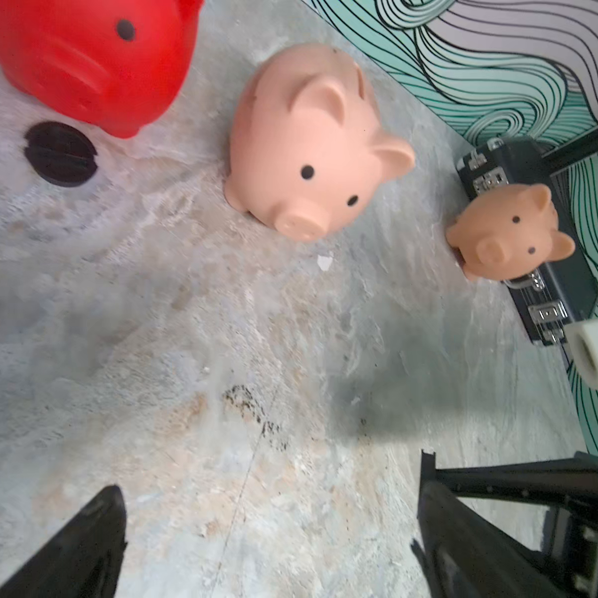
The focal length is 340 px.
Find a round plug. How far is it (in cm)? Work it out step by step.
Location: (61, 152)
Endpoints: (38, 174), (81, 132)
Size in pixels = √((81 − 38)² + (174 − 132)²) = 60 px
Real size ≈ 3.4 cm
Distance = focal length × real size ÷ size in pixels = 340 × 3.4 ÷ 60 = 19.3 cm
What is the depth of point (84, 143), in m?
0.20
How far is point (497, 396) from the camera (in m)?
0.41
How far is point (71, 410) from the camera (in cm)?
16.6
